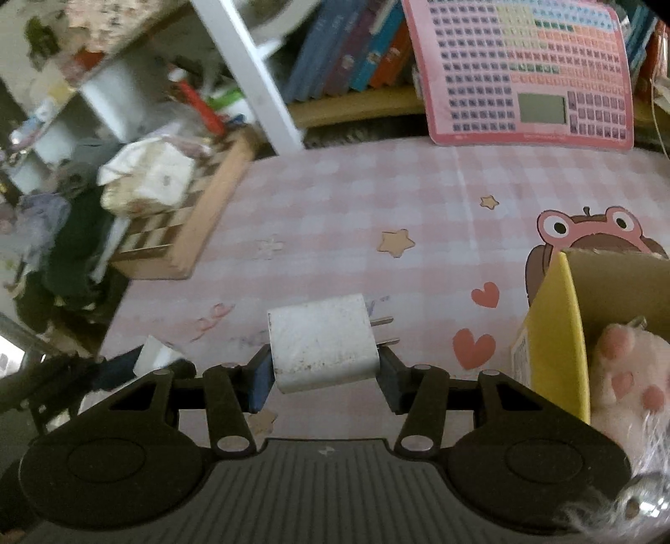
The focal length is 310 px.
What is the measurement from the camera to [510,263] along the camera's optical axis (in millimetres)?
242

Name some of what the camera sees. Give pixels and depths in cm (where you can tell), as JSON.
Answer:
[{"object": "larger white charger", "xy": [323, 345], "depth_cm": 13.1}, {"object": "pink plush paw", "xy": [627, 377]}, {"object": "yellow cardboard box", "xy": [557, 330], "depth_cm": 10.9}, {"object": "pink checked mat", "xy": [356, 201], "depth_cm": 34.5}, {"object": "metal keyring", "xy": [641, 502]}]

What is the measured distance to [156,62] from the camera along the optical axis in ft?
1.93

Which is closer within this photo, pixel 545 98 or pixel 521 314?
pixel 521 314

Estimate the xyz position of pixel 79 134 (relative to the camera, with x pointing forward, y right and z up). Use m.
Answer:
(0.723, -0.821, 0.485)

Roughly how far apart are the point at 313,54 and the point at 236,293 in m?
0.37

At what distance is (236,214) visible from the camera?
408 mm

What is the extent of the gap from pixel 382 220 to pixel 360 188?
0.06m

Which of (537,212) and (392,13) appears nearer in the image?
(537,212)

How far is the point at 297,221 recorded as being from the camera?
0.36 metres

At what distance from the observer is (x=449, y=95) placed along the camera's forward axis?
31.4 centimetres

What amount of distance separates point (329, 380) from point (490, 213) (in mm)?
247

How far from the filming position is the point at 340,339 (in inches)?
5.22

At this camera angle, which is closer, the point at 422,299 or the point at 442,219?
the point at 422,299

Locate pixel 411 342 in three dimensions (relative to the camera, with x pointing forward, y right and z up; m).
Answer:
(0.237, 0.068, -0.050)

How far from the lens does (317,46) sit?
1.223 ft

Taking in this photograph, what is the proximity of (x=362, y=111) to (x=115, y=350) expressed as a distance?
47.7 centimetres

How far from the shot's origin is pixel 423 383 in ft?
0.28
